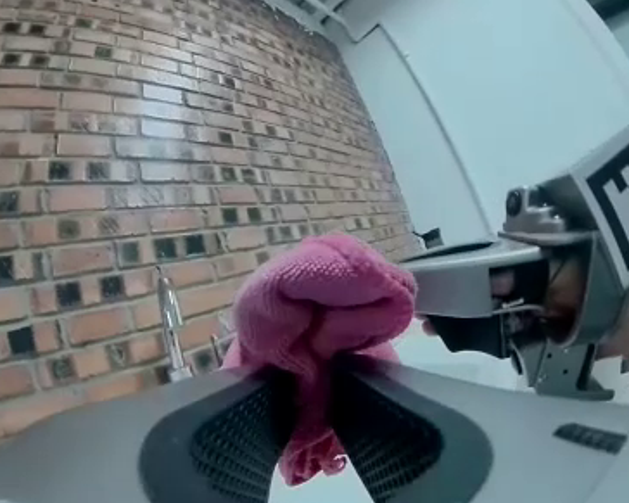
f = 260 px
distance between the faucet @ (168, 331) and the cloth @ (320, 313) (meters) ... 0.41
distance from camera to the cloth @ (320, 313) (meters) ... 0.10
the surface at (403, 63) range from camera (meters) ... 1.34
the faucet @ (168, 331) camera distance (meters) ... 0.41
measured depth of the surface at (308, 4) (meters) ... 1.54
point-to-point distance the surface at (508, 133)–the surface at (446, 102) (meters) ... 0.38
